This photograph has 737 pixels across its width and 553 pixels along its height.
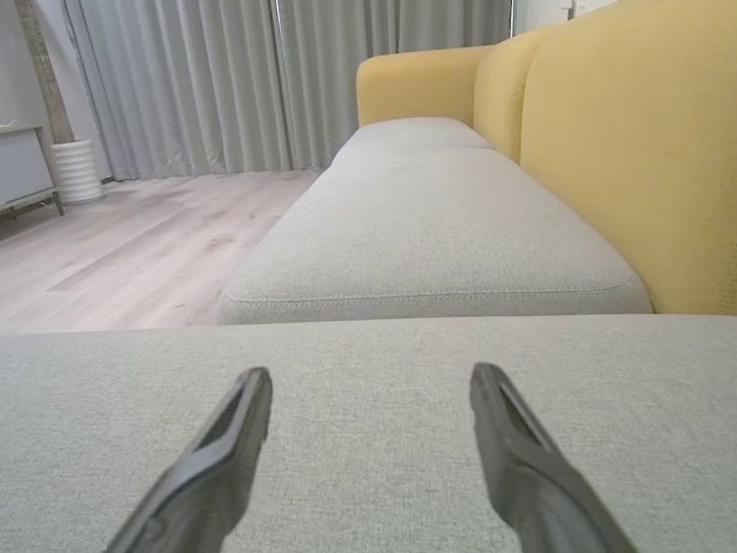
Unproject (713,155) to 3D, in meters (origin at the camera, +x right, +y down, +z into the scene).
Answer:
(0.361, -0.126, 0.531)

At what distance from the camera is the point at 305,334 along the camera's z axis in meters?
0.43

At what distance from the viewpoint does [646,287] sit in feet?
2.12

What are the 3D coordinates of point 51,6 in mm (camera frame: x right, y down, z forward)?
(-2080, -1766, 3381)

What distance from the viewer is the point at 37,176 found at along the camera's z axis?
2.69 metres

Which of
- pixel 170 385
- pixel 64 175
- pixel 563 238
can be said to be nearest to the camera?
pixel 170 385

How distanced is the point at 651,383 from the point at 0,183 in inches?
116.38

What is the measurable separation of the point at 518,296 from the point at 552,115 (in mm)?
746

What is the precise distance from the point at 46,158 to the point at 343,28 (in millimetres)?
2019

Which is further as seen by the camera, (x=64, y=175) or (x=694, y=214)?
(x=64, y=175)

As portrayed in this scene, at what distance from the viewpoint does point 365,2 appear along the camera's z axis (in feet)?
11.27

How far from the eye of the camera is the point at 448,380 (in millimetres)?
326

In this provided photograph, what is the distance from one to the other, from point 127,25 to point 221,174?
1.12 metres

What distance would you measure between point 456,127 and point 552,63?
36.13 inches

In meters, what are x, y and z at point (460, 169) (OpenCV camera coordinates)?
(0.209, -0.239, 1.162)

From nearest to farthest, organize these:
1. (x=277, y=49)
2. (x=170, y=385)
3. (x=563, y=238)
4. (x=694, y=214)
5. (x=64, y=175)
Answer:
1. (x=170, y=385)
2. (x=694, y=214)
3. (x=563, y=238)
4. (x=64, y=175)
5. (x=277, y=49)

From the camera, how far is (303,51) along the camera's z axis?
354.3 cm

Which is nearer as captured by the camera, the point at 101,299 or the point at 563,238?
the point at 563,238

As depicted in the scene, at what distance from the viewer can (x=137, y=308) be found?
1.49 metres

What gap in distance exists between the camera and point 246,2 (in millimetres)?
3464

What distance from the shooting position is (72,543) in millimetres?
216

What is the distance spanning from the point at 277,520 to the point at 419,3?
3.73m

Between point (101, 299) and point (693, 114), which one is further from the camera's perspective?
point (101, 299)
